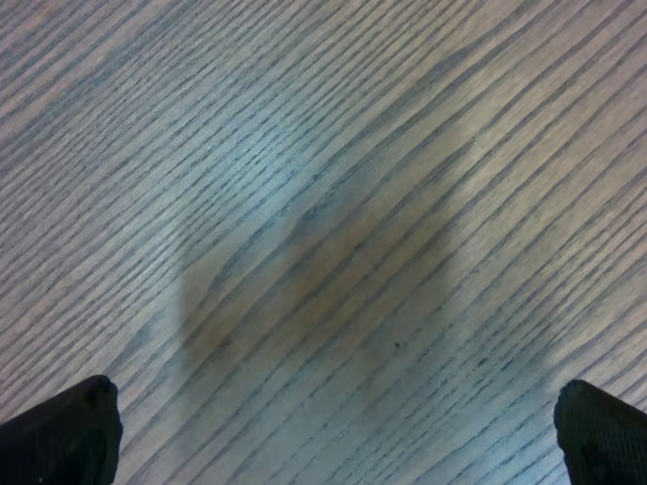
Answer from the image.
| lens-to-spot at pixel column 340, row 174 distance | 17 centimeters |
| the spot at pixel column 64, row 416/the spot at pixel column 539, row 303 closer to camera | The spot at pixel column 64, row 416 |
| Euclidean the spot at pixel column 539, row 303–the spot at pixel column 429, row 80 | 10 centimeters |
